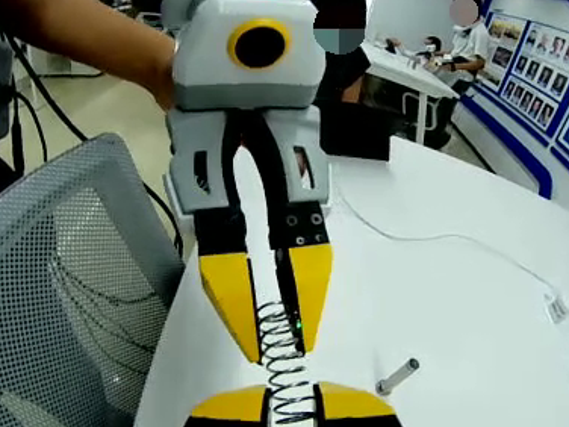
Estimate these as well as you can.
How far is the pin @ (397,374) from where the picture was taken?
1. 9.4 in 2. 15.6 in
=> 1.
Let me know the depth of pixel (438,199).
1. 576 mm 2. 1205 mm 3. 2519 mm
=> 1.
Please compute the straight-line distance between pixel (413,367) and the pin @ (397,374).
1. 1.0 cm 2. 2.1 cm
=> 2.
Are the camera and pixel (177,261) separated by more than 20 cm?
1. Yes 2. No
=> 1.
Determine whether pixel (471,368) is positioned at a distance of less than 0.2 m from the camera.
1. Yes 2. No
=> 2.
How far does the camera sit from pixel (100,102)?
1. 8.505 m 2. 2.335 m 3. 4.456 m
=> 2.
